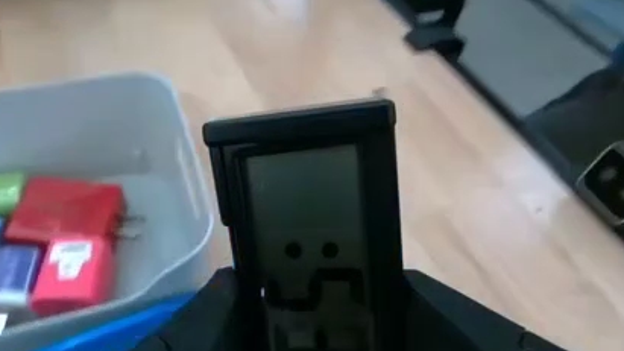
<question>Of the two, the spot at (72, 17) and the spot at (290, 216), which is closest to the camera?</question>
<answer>The spot at (290, 216)</answer>
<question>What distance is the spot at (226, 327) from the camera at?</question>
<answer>Approximately 7.8 centimetres</answer>
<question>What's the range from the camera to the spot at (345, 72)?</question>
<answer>Approximately 44.3 centimetres</answer>
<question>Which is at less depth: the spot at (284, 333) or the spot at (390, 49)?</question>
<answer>The spot at (284, 333)</answer>
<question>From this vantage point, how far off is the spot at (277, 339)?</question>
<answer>Approximately 9.9 centimetres</answer>
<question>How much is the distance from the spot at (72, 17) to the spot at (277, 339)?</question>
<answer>Approximately 45.1 centimetres</answer>
